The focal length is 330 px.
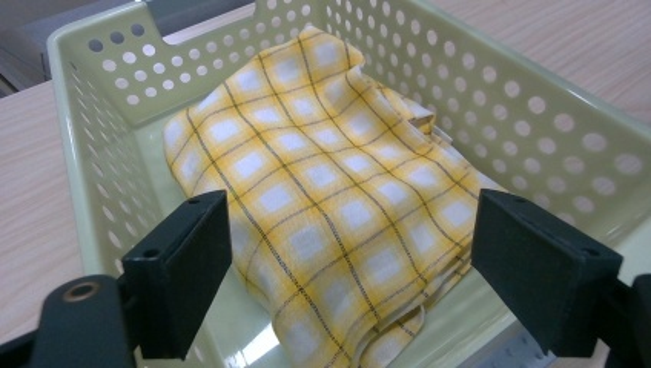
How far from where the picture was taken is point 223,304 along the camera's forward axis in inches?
7.39

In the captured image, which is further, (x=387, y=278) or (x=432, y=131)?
(x=432, y=131)

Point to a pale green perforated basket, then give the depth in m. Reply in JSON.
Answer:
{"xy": [92, 75], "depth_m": 0.239}

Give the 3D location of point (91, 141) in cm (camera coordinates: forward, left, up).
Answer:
(17.3, 12.3, 2.2)

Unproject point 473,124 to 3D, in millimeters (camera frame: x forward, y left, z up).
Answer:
(202, -90, 36)

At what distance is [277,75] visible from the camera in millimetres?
227

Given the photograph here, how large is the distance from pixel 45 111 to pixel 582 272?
401 millimetres

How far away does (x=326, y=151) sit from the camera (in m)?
0.20

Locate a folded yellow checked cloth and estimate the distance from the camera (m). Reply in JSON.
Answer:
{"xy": [330, 184], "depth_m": 0.176}

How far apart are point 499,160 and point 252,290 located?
0.519 ft

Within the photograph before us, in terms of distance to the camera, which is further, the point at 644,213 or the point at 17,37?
the point at 17,37

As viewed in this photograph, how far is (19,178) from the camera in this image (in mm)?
258

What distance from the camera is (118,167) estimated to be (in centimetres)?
19.2

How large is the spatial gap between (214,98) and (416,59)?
0.13 m

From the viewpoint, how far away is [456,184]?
0.20 metres

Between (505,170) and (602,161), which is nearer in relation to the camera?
(602,161)

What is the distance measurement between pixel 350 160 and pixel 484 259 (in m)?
0.12

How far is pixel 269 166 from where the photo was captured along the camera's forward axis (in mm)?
178

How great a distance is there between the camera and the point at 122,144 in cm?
22.4
